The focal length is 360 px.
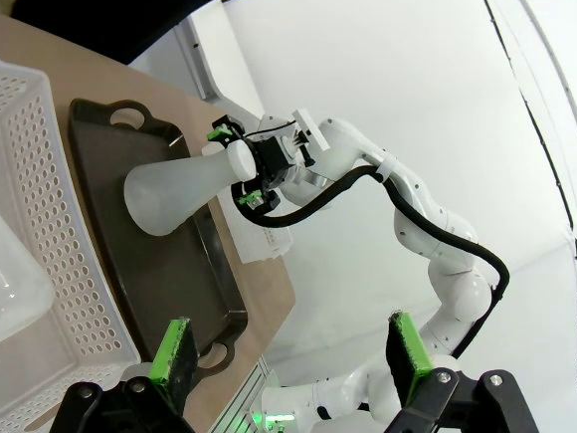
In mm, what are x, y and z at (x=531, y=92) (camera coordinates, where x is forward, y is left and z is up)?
(1354, -1148, 581)

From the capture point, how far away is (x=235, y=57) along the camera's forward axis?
4.551ft

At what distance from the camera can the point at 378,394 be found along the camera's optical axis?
803mm

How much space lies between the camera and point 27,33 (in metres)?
0.330

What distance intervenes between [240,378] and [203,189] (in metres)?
0.335

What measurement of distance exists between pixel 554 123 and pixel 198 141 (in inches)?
63.29

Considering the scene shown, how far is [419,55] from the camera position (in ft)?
4.717

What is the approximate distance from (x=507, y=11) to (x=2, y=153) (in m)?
1.938

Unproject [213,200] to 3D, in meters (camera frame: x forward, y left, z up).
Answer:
(0.728, 0.154, 0.033)

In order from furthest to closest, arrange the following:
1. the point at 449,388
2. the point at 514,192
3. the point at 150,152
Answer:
the point at 514,192 → the point at 150,152 → the point at 449,388

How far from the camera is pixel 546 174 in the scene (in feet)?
4.582

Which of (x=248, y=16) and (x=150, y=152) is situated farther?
(x=248, y=16)

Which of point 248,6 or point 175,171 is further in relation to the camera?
point 248,6

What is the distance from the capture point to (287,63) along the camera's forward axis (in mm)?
1545

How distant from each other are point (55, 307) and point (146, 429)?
28.0cm

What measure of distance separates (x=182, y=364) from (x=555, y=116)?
1.877 metres

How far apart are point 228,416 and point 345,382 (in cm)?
33.8

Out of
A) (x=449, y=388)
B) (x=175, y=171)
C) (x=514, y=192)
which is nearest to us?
(x=449, y=388)

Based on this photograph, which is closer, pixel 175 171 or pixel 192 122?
pixel 175 171

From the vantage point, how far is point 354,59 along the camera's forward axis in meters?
1.492

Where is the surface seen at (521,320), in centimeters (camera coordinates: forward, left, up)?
(151.0, -118.5, -52.3)

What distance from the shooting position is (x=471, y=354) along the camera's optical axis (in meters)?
1.589

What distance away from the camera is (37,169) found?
271 millimetres
